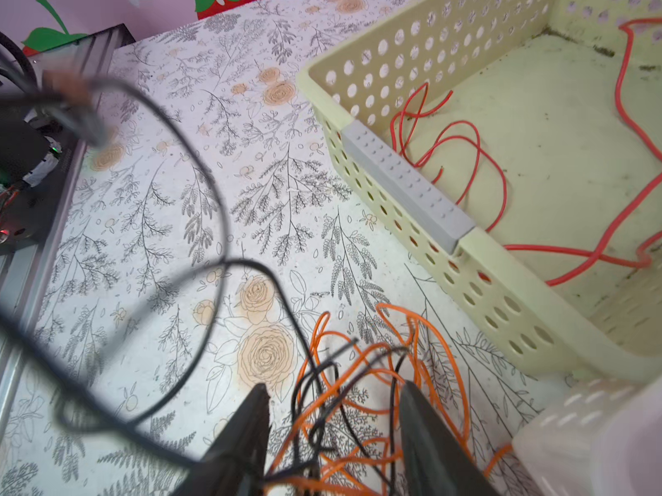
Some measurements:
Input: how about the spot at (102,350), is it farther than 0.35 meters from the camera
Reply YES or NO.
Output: NO
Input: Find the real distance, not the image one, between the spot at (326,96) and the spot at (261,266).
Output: Roughly 0.120 meters in a straight line.
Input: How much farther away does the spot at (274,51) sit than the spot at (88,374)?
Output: Roughly 0.154 meters.
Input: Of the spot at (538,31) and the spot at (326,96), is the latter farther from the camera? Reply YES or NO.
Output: NO
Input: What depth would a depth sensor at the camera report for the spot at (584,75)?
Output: About 0.239 meters.
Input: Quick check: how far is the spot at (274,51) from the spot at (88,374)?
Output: That's roughly 0.366 meters.
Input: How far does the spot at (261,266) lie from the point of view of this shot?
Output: Approximately 0.212 meters.
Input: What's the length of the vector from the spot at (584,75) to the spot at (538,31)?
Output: roughly 0.072 meters
